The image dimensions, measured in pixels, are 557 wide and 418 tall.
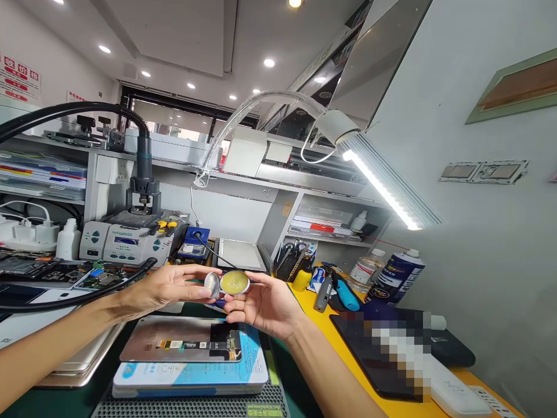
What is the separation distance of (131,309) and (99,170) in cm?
41.7

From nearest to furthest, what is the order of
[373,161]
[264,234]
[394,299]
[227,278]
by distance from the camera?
[373,161] → [227,278] → [394,299] → [264,234]

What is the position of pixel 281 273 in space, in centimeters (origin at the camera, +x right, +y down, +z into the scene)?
(0.5, 24.5, 54.3)

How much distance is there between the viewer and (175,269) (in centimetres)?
25.9

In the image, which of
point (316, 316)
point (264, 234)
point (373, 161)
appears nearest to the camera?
point (373, 161)

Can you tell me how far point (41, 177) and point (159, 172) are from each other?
28.6 cm

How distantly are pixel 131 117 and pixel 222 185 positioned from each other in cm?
35.5

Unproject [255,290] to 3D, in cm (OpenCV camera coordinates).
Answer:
(-4.2, 18.9, 32.3)

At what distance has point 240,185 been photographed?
25.37 inches

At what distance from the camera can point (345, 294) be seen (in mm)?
531

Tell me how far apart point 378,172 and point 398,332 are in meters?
0.545

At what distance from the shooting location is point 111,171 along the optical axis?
38.2 cm

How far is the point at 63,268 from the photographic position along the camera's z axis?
0.315 m

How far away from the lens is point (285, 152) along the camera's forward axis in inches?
19.29

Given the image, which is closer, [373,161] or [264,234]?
[373,161]

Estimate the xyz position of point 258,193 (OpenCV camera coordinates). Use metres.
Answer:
(-0.074, -0.075, 0.679)

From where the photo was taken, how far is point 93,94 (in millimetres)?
2376

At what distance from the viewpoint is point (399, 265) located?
52.3 cm

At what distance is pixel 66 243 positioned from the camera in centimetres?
34.2

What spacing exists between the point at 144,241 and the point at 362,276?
2.037 ft

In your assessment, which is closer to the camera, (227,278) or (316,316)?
(227,278)

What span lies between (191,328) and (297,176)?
0.469 meters
